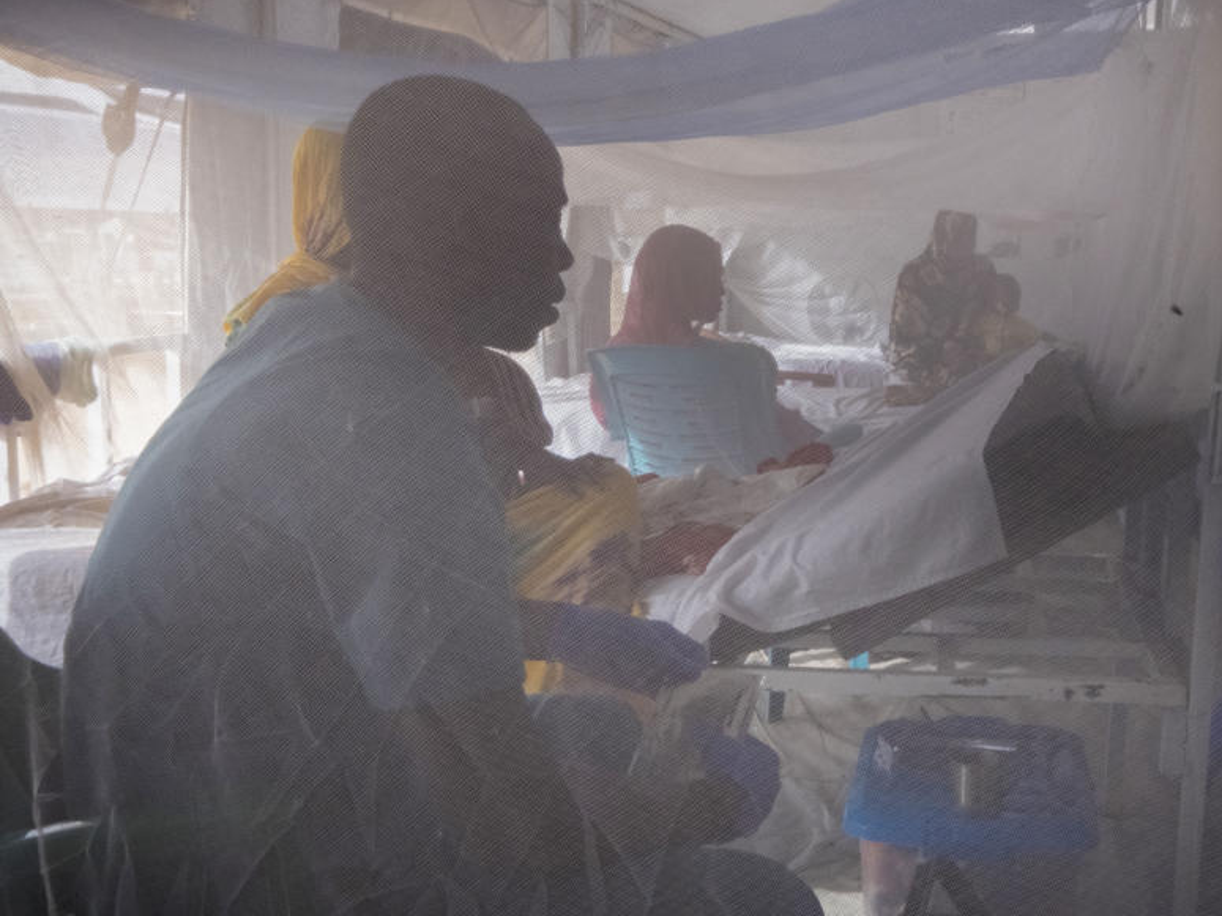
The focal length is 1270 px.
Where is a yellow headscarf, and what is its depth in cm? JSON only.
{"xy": [308, 226], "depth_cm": 187.2}
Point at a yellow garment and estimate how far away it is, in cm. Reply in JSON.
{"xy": [576, 549], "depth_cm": 182.3}
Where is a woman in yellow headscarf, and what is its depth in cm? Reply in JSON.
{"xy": [508, 426], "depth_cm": 193.7}
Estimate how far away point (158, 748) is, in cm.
120.9
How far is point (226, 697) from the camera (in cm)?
121.9
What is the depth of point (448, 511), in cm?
118.5
